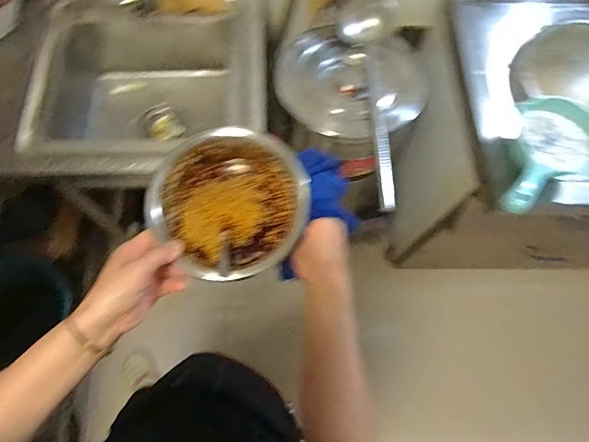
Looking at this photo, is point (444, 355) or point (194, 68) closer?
point (194, 68)

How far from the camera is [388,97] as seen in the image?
2.889 feet

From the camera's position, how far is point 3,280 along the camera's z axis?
1000mm

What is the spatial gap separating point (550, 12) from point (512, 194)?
57.1cm

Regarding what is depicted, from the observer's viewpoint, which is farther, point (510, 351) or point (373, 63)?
point (510, 351)

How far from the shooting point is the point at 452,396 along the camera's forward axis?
177.6 cm

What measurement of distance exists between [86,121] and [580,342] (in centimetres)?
199.3

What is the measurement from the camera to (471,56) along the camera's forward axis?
0.855 m

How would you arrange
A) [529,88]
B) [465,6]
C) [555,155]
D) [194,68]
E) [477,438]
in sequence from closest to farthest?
[555,155] → [529,88] → [465,6] → [194,68] → [477,438]

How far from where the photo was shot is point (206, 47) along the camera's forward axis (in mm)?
978

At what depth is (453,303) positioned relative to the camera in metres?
1.792

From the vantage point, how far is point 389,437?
1.905m

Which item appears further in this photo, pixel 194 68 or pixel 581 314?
pixel 581 314

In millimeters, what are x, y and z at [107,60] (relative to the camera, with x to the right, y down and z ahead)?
(-463, -397, 958)

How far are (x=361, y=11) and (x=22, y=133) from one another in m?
0.755

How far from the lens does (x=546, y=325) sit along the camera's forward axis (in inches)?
70.06

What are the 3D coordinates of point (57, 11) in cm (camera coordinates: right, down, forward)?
(-51.5, -45.5, 83.3)

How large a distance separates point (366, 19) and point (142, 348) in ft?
3.814

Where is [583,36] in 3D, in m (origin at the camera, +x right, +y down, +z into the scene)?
(0.586, -0.377, 0.837)

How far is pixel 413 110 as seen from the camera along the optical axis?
34.34 inches

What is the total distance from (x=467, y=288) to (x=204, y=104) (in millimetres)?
1383

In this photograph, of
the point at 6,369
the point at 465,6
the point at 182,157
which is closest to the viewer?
the point at 6,369

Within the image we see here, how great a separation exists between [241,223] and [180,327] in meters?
1.058
